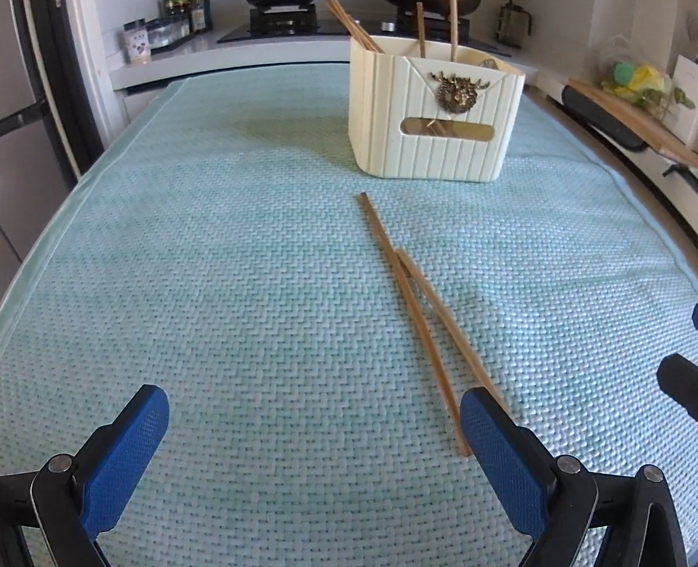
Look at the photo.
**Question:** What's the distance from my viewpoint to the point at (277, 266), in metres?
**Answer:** Its depth is about 0.246 m.

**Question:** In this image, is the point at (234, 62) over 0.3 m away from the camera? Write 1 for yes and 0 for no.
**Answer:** 1

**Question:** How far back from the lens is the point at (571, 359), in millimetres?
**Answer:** 204 mm or so.

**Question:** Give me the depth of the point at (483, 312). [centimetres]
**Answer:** That's 22.4 cm.

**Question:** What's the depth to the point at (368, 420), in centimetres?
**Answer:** Roughly 17.4 cm from the viewpoint.

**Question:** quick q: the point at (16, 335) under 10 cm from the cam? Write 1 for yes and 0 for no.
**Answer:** 0

